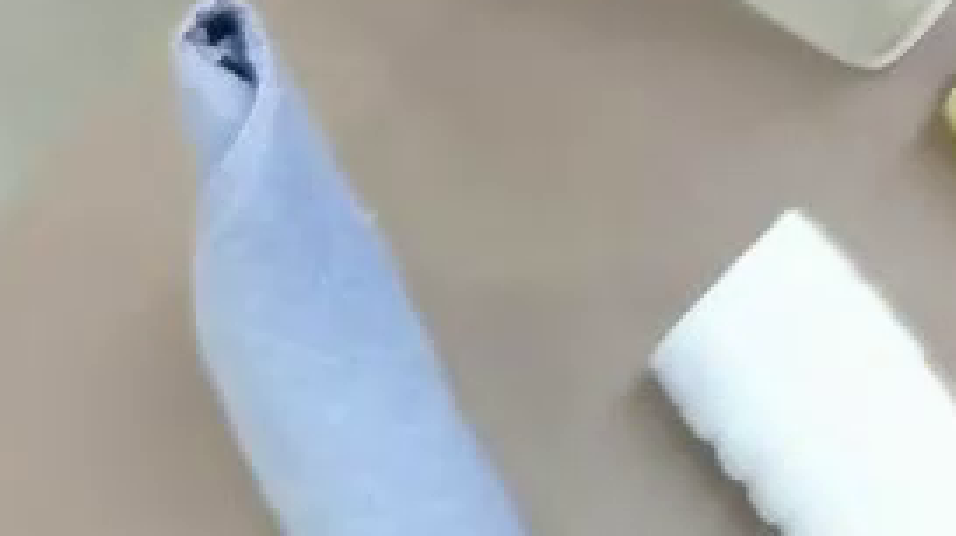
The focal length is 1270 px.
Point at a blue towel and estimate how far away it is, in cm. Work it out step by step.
Pixel: (400, 523)
Opposite edges: (228, 416), (420, 323)
Apparent size = sqrt((420 - 228)^2 + (416 - 323)^2) = 213 px
Physical size ≈ 6.7 cm
Distance = focal length * physical size / apparent size = 1270 * 6.7 / 213 = 39.9 cm
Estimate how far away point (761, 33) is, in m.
0.514
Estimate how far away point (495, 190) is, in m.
0.511
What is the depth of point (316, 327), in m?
0.364
